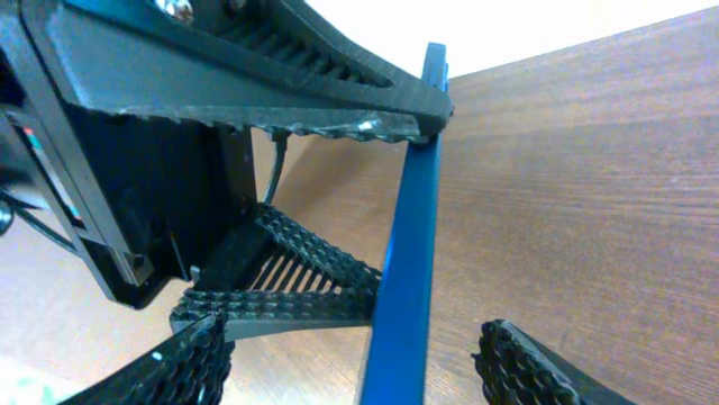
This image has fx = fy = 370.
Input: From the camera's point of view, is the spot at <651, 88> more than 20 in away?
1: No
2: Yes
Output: 1: No
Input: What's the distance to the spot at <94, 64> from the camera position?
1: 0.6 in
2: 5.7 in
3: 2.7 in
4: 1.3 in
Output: 3: 2.7 in
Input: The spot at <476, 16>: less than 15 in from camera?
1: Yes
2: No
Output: 2: No
